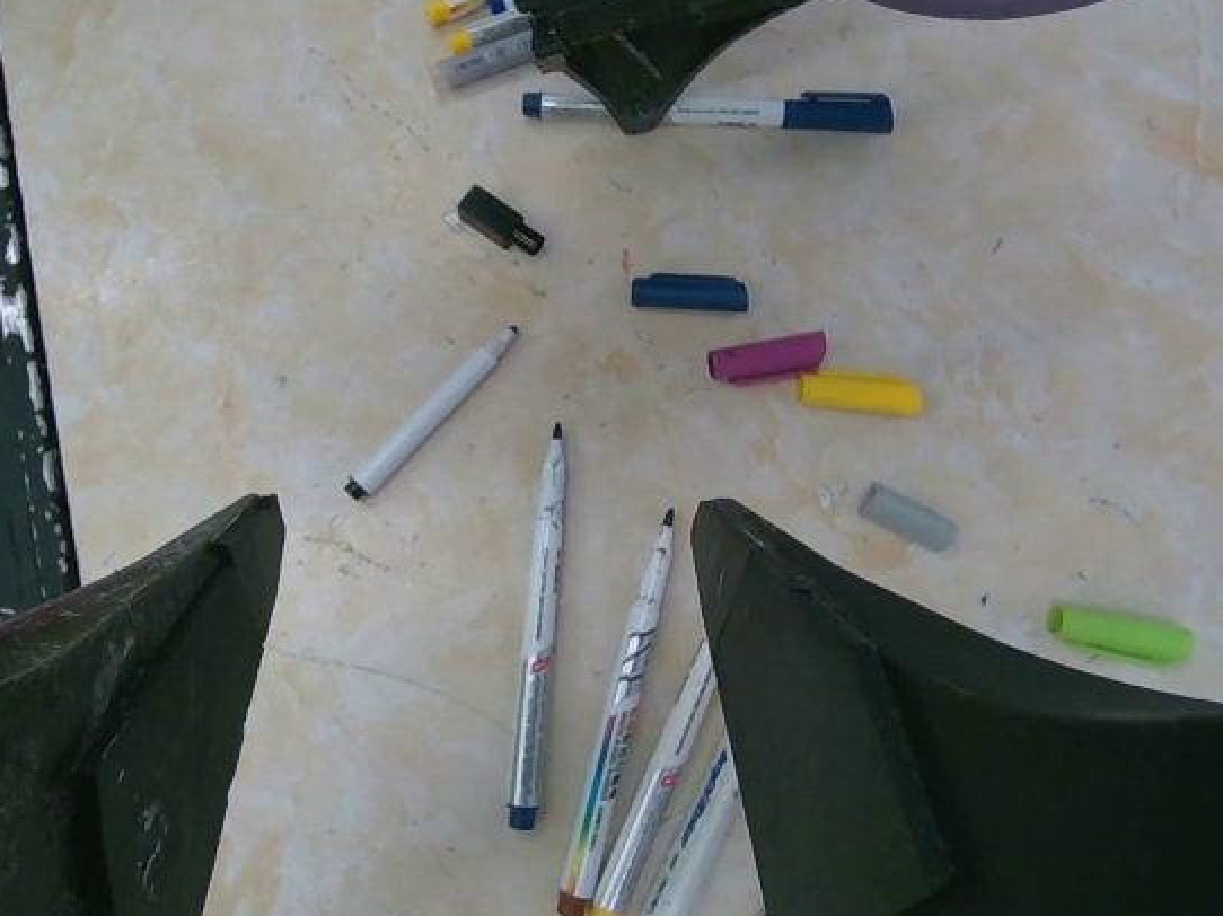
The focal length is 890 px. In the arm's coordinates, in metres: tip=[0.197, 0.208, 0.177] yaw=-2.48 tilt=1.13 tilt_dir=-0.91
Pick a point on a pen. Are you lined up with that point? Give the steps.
Pen: pixel (459, 386)
Spot straight below the gripper: (500, 576)
Error right in the image ~ -0.015 m
Error up in the image ~ 0.066 m
Image right, in the arm's axes = (cos(yaw), sin(yaw)) = (cos(-2.48), sin(-2.48)) = (-0.789, -0.614)
Image up, in the arm's axes = (-sin(yaw), cos(yaw)) = (0.614, -0.789)
Move = error right * image right + error up * image up = -0.015 * (-0.789, -0.614) + 0.066 * (0.614, -0.789) = (0.052, -0.043) m
Target = tip + move = (0.197, 0.208) + (0.052, -0.043) = (0.249, 0.165) m
Distance to move = sqrt(0.052**2 + (-0.043)**2) = 0.067 m
Lined up (within 0.02 m)? 0.067 >= 0.02, so no
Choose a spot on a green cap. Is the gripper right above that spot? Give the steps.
Green cap: pixel (1136, 637)
Spot straight below the gripper: (500, 576)
Error right in the image ~ 0.211 m
Error up in the image ~ -0.022 m
Image right, in the arm's axes = (cos(yaw), sin(yaw)) = (cos(-2.48), sin(-2.48)) = (-0.789, -0.614)
Image up, in the arm's axes = (-sin(yaw), cos(yaw)) = (0.614, -0.789)
Move = error right * image right + error up * image up = 0.211 * (-0.789, -0.614) + (-0.022) * (0.614, -0.789) = (-0.180, -0.112) m
Target = tip + move = (0.197, 0.208) + (-0.180, -0.112) = (0.017, 0.096) m
Distance to move = sqrt((-0.180)**2 + (-0.112)**2) = 0.212 m
Lined up (within 0.02 m)? 0.212 >= 0.02, so no
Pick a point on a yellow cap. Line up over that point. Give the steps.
Yellow cap: pixel (876, 393)
Spot straight below the gripper: (500, 576)
Error right in the image ~ 0.133 m
Error up in the image ~ 0.061 m
Image right, in the arm's axes = (cos(yaw), sin(yaw)) = (cos(-2.48), sin(-2.48)) = (-0.789, -0.614)
Image up, in the arm's axes = (-sin(yaw), cos(yaw)) = (0.614, -0.789)
Move = error right * image right + error up * image up = 0.133 * (-0.789, -0.614) + 0.061 * (0.614, -0.789) = (-0.067, -0.130) m
Target = tip + move = (0.197, 0.208) + (-0.067, -0.130) = (0.130, 0.078) m
Distance to move = sqrt((-0.067)**2 + (-0.130)**2) = 0.146 m
Already lined up (within 0.02 m)? 0.146 >= 0.02, so no
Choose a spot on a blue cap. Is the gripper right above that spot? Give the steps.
Blue cap: pixel (824, 111)
Spot straight below the gripper: (500, 576)
Error right in the image ~ 0.123 m
Error up in the image ~ 0.171 m
Image right, in the arm's axes = (cos(yaw), sin(yaw)) = (cos(-2.48), sin(-2.48)) = (-0.789, -0.614)
Image up, in the arm's axes = (-sin(yaw), cos(yaw)) = (0.614, -0.789)
Move = error right * image right + error up * image up = 0.123 * (-0.789, -0.614) + 0.171 * (0.614, -0.789) = (0.008, -0.210) m
Target = tip + move = (0.197, 0.208) + (0.008, -0.210) = (0.205, -0.002) m
Distance to move = sqrt(0.008**2 + (-0.210)**2) = 0.210 m
Lined up (within 0.02 m)? 0.210 >= 0.02, so no
